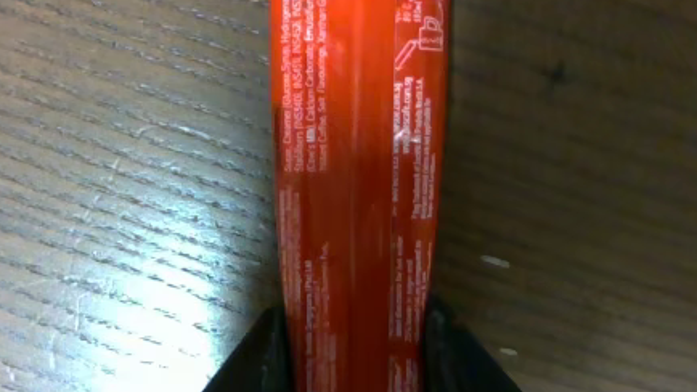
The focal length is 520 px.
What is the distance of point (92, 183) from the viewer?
0.314ft

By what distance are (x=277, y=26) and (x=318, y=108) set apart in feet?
0.049

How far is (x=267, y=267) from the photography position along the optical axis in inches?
3.87

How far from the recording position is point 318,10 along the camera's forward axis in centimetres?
7.9

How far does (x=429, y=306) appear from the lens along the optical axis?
9.0cm

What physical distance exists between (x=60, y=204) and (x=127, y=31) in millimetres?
35

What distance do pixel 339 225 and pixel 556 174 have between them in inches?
1.63

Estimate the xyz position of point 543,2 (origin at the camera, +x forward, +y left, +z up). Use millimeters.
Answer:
(90, -34, 34)

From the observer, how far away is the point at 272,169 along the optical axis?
9.5 centimetres

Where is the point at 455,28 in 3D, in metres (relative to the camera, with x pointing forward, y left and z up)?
(0.091, -0.019, 0.030)

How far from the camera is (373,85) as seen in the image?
81 mm

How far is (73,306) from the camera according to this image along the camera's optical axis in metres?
0.100

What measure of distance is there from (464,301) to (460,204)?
0.018 metres

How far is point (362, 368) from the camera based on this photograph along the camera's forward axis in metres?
0.089

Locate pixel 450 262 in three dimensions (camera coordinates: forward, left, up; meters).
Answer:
(0.098, -0.019, -0.012)

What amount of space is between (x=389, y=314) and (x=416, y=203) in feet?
0.062

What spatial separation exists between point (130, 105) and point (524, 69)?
0.234 feet

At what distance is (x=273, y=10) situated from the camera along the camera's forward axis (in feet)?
0.270
